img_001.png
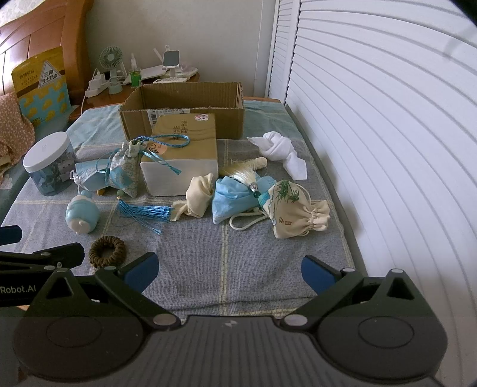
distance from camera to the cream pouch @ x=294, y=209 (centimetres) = 25
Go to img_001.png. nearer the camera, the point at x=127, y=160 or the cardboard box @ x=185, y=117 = point at x=127, y=160
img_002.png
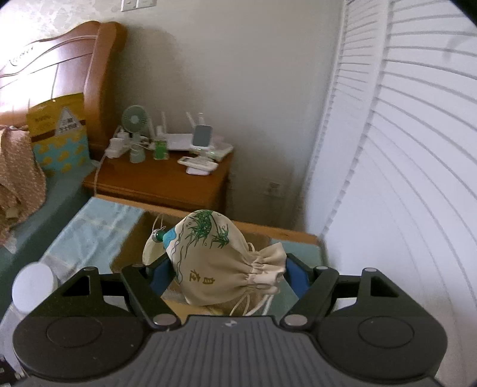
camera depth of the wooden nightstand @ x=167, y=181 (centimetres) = 69
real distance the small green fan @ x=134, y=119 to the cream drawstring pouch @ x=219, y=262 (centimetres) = 75
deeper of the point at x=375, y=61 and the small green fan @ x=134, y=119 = small green fan @ x=134, y=119
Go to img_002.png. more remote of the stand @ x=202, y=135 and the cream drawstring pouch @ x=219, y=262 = stand
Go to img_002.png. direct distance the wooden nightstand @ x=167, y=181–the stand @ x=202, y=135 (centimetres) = 19
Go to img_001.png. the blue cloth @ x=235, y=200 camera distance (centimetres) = 25
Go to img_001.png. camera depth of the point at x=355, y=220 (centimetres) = 27
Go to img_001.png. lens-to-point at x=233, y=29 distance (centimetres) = 77
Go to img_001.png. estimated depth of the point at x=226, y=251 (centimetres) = 24
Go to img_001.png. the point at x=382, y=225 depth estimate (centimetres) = 21
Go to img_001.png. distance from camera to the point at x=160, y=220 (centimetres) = 26
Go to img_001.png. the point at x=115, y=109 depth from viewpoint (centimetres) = 49
